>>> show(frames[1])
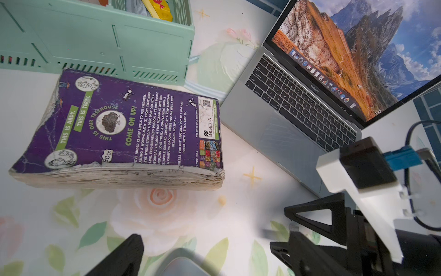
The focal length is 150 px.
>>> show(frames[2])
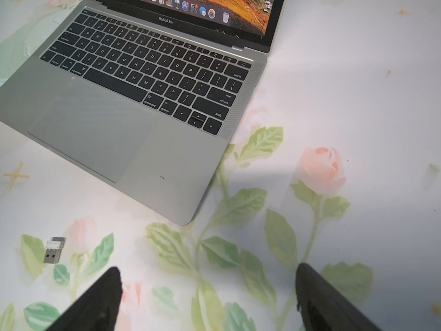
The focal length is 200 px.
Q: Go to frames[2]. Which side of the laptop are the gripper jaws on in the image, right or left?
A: Right.
